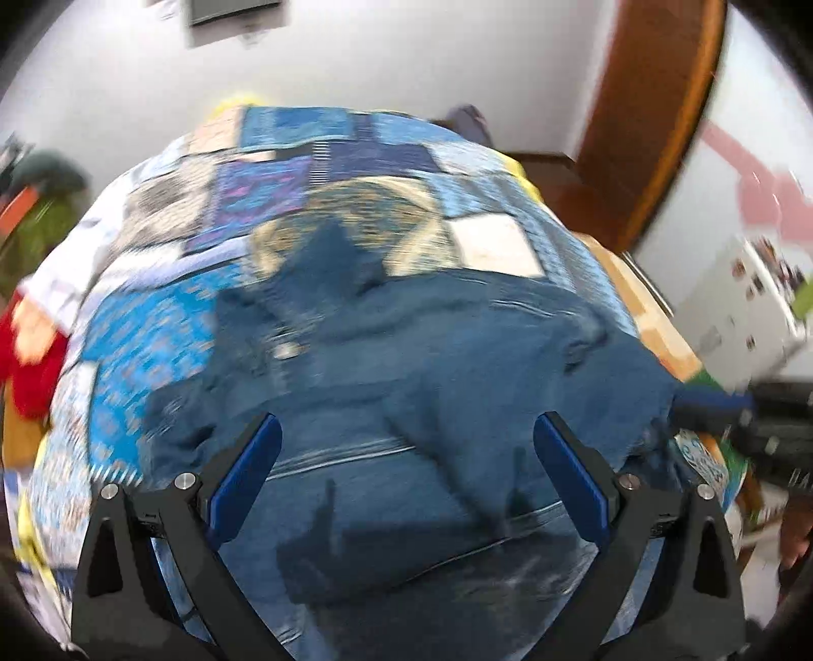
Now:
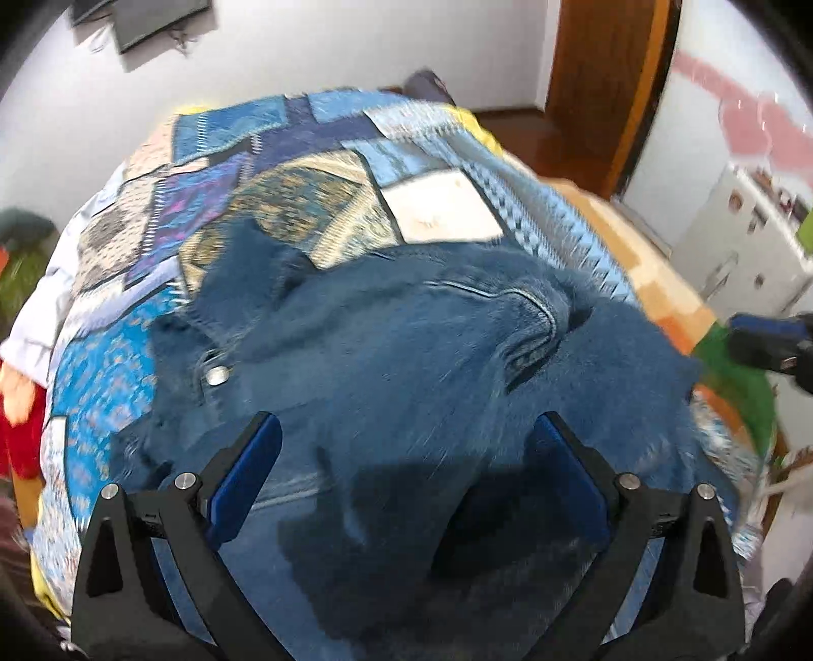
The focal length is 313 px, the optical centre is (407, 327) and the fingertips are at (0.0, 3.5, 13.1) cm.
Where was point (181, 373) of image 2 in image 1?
[244, 344]
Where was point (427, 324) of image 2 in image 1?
[493, 332]
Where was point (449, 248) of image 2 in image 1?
[508, 278]
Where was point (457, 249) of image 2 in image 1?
[515, 279]
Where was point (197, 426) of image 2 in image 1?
[253, 395]
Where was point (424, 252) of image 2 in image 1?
[487, 278]
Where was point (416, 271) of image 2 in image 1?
[485, 291]
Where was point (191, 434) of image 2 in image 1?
[241, 403]
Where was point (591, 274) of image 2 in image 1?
[609, 314]
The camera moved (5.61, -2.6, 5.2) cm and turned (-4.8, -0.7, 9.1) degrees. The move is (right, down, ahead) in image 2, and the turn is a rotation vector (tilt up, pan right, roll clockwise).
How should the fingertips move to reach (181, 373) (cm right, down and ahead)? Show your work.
In image 1: (244, 344)
Lens distortion: too large to triangulate
Depth ≈ 23.6 cm
Right of the camera ≈ -21.2 cm
Down from the camera ≈ 4.3 cm
Offset = (right, down, depth) - fingertips = (-21.2, 4.3, 23.6) - (0.0, 3.5, 13.1) = (-21.2, 0.8, 10.5) cm
Between the fingers? no
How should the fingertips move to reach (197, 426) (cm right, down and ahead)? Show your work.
In image 1: (253, 395)
Lens distortion: too large to triangulate
Depth ≈ 22.4 cm
Right of the camera ≈ -18.7 cm
Down from the camera ≈ 8.9 cm
Offset = (right, down, depth) - fingertips = (-18.7, 8.9, 22.4) - (0.0, 3.5, 13.1) = (-18.7, 5.4, 9.3) cm
Between the fingers? no
